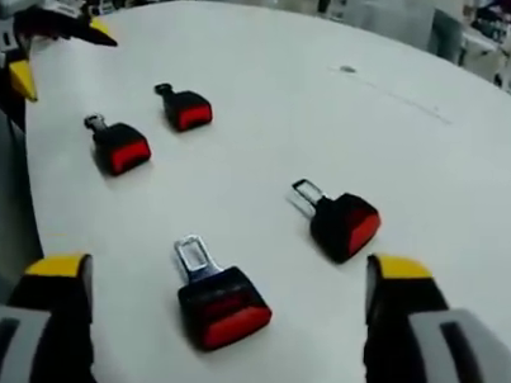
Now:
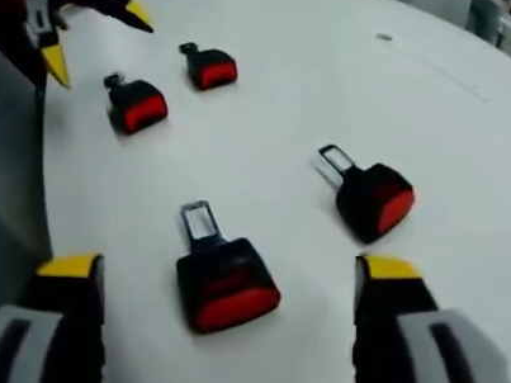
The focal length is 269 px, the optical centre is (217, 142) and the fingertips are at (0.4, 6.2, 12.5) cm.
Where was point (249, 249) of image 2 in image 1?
[240, 276]
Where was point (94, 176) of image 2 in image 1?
[87, 217]
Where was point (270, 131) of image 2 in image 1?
[246, 169]
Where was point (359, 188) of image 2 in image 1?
[330, 216]
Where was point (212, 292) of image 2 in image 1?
[212, 315]
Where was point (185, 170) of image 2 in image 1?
[172, 209]
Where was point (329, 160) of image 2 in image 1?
[301, 193]
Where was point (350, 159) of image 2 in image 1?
[320, 191]
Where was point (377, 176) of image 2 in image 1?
[345, 205]
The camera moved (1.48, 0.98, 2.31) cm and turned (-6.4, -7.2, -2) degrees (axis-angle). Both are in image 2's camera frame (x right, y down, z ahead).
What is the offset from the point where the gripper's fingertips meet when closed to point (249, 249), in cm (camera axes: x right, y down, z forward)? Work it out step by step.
Match in image 1: (240, 276)
Lens distortion: large, but it mostly cancels out here
Without the rotation = (240, 276) rotated by (6.4, 7.2, 2) degrees = (269, 244)
Parallax in x = 269 - 249 = 20 px
Pixels from centre = 269 - 217 = 52 px
Depth = (focal length * move right - pixels from centre * move ahead) / parallax = (269 * 1.48 - 52 * 2.31) / 20 = (398.12 - 120.12) / 20 = 278 / 20 = 13.9 cm
Right of the camera ~ 1.7 cm
Down from the camera ~ 5.9 cm
From the fingertips = (right, down, depth) - fingertips = (1.7, 5.9, 13.9) - (0.4, 6.2, 12.5) = (1.3, -0.3, 1.4) cm
Between the fingers? maybe
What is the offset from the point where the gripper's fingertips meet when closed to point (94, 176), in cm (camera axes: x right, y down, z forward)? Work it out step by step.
Match in image 1: (87, 217)
Lens distortion: too large to triangulate
Depth ~ 22.3 cm
Right of the camera ~ -11.1 cm
Down from the camera ~ 3.1 cm
From the fingertips = (right, down, depth) - fingertips = (-11.1, 3.1, 22.3) - (0.4, 6.2, 12.5) = (-11.5, -3.1, 9.8) cm
Between the fingers? no
